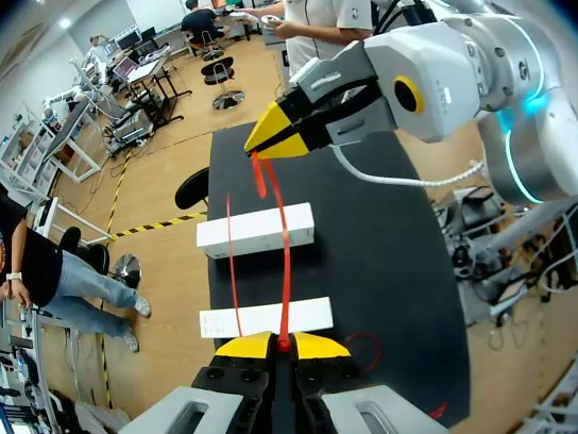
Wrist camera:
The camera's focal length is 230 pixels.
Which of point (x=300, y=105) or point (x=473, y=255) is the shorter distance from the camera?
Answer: Point (x=300, y=105)
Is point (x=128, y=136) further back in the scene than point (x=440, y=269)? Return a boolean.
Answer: True
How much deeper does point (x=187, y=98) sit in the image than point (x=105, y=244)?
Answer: ~809 millimeters
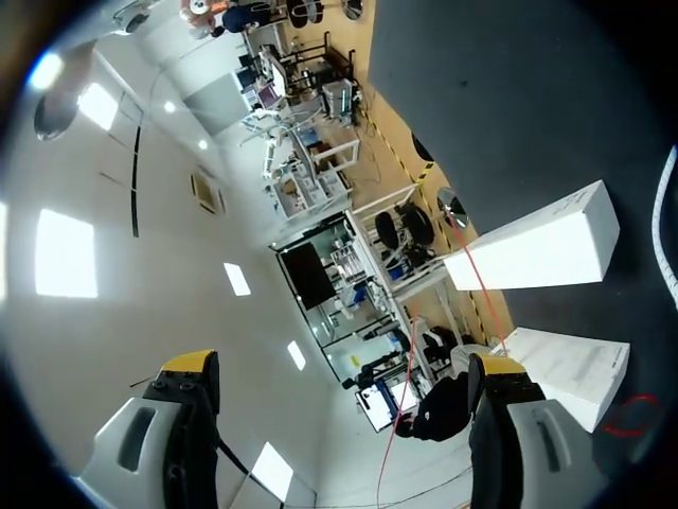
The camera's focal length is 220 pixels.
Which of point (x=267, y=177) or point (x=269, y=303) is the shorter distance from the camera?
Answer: Point (x=267, y=177)
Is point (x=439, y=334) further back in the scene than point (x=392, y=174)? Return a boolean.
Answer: True
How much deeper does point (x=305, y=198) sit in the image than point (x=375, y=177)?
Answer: ~1480 millimeters
